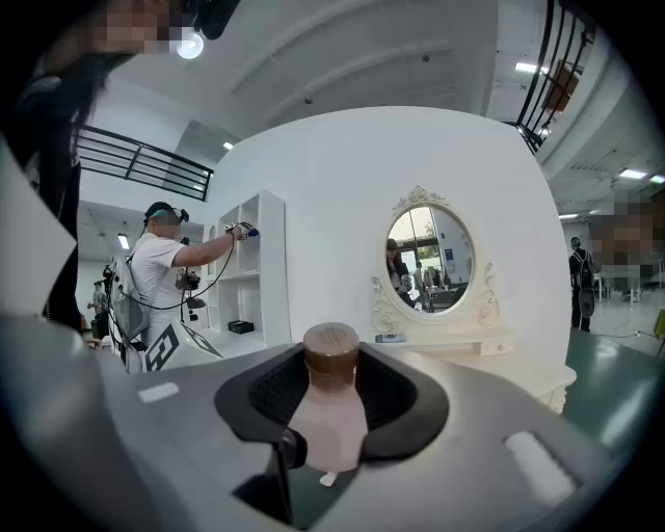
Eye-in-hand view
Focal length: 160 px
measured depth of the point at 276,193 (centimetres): 135.2
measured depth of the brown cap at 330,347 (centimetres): 8.9
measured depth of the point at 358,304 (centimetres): 88.3
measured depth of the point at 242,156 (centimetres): 188.2
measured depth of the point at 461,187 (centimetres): 63.3
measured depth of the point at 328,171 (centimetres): 106.2
